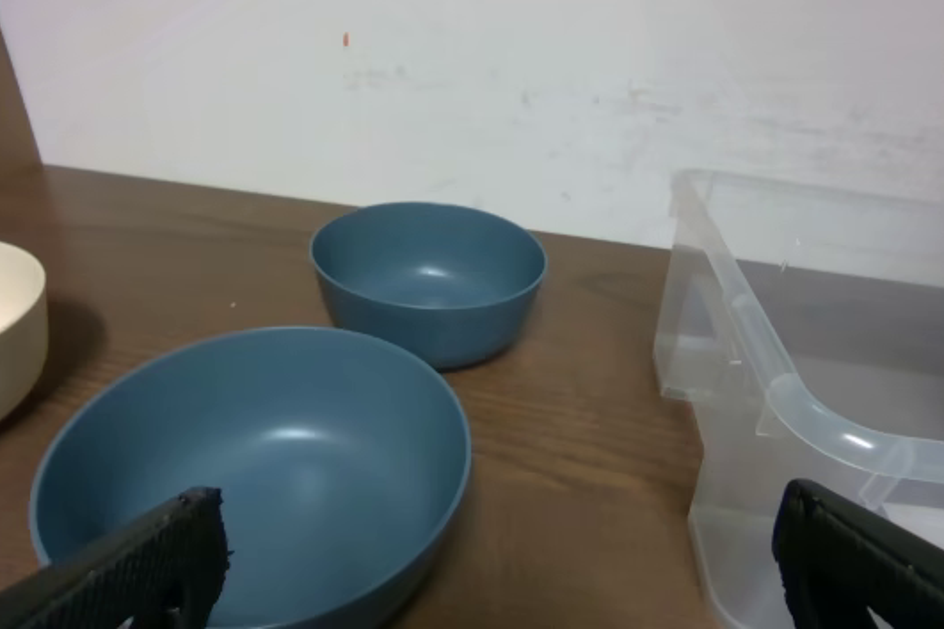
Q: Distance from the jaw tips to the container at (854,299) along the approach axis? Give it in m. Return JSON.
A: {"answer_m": 0.310}
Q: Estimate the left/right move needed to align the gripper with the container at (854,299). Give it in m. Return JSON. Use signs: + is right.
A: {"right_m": 0.266}
